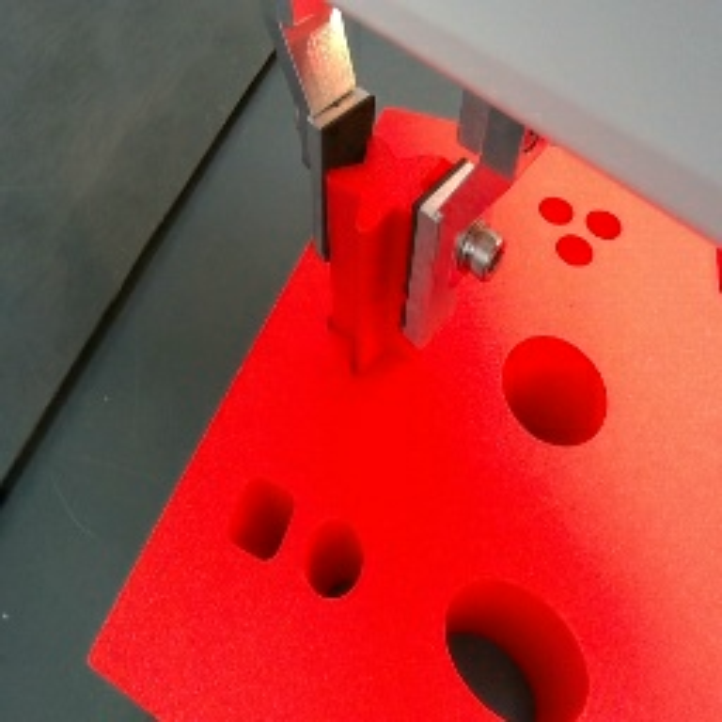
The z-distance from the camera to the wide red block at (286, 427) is 0.15 metres.
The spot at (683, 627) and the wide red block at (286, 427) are 0.12 metres apart.
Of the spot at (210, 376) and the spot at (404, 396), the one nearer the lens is the spot at (404, 396).
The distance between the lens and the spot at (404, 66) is 0.36 metres.
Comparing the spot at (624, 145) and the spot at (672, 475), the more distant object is the spot at (672, 475).
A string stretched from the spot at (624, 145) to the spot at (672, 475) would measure 0.11 metres.
